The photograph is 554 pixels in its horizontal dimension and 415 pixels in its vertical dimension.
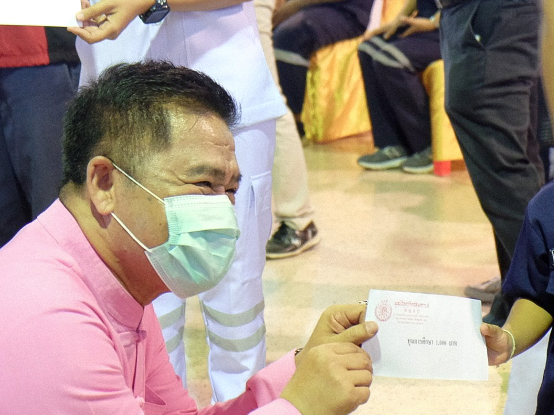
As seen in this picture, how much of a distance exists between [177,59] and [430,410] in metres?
1.22

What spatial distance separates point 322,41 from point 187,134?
5329mm

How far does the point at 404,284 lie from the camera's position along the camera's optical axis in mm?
4133

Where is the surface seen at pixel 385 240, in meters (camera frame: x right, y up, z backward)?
(0.44, -0.14, -4.72)

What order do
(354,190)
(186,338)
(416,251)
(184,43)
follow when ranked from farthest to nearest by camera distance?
(354,190) → (416,251) → (186,338) → (184,43)

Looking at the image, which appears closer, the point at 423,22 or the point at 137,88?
the point at 137,88

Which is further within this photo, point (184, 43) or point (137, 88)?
point (184, 43)

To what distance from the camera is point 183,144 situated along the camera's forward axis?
160 cm

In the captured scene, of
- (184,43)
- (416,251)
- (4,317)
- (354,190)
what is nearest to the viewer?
(4,317)

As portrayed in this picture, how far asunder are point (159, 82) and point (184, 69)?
0.40 ft

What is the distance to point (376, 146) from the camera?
6.38m

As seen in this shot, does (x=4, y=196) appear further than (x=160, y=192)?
Yes

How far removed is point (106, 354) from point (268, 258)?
312cm

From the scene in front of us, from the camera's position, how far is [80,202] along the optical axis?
1.62 m

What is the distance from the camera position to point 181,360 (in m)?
2.74

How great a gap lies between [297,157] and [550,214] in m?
2.79

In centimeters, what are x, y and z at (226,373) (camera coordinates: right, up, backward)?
(-12, -39, -273)

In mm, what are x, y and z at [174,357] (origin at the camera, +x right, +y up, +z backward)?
(-239, -353, -2701)

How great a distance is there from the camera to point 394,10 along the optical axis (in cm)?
818

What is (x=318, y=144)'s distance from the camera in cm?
686

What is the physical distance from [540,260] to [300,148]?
2.74 metres

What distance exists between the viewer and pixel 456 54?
11.2ft

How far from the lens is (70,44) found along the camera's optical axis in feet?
10.4
